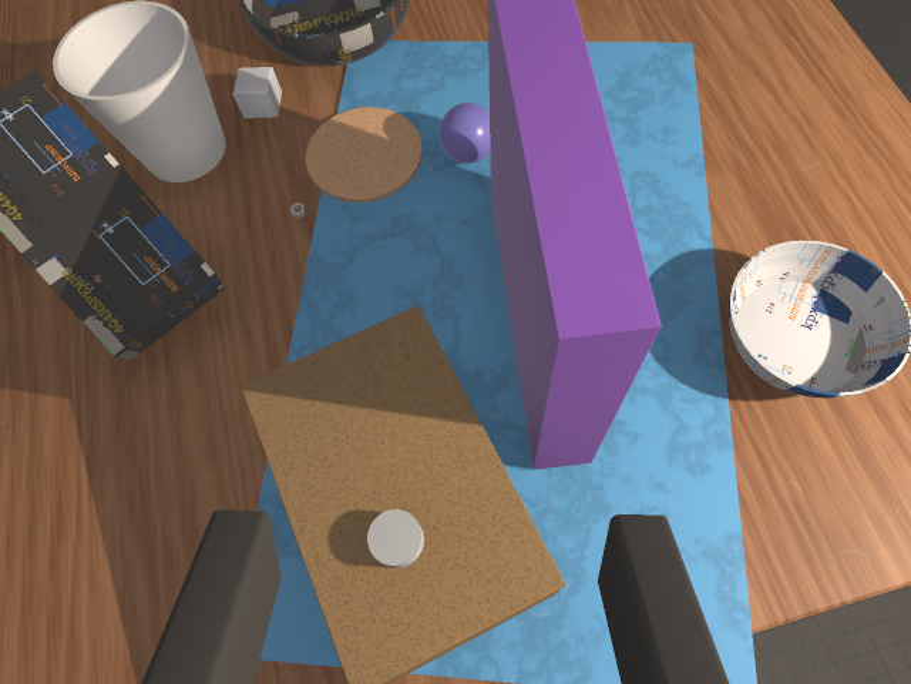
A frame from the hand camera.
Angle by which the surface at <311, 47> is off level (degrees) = 83
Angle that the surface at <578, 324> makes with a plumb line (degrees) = 90
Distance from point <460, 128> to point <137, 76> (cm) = 25
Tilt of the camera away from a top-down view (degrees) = 25
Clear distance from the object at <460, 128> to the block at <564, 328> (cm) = 3
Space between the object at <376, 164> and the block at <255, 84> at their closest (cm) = 4
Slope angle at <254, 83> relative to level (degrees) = 0
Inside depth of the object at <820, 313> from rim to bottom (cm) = 3
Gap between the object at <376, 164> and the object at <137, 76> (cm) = 7
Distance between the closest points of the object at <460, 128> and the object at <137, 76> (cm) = 17
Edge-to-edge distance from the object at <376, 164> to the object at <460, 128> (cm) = 2
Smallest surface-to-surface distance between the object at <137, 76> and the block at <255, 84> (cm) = 2
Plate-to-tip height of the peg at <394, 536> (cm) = 1
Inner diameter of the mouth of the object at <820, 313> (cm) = 10
